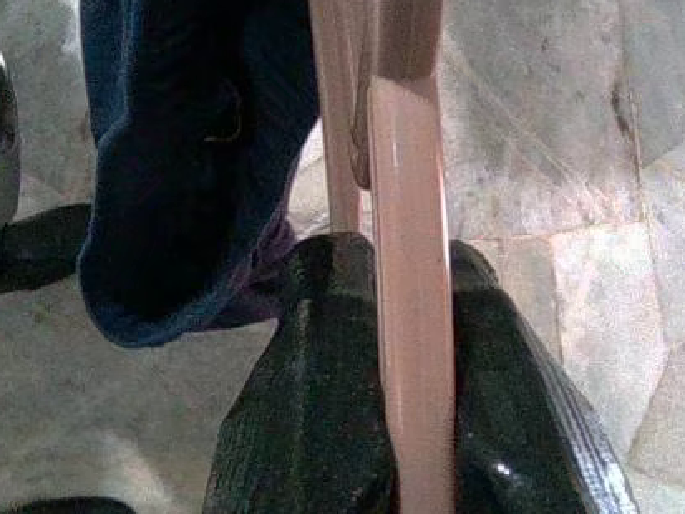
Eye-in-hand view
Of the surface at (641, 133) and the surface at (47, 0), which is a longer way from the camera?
The surface at (641, 133)
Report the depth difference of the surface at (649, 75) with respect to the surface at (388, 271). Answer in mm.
Roughly 899 mm
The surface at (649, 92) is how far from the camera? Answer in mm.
Roughly 954 mm
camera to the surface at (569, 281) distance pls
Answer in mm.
Roughly 839 mm
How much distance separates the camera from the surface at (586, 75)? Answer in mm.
Roughly 936 mm
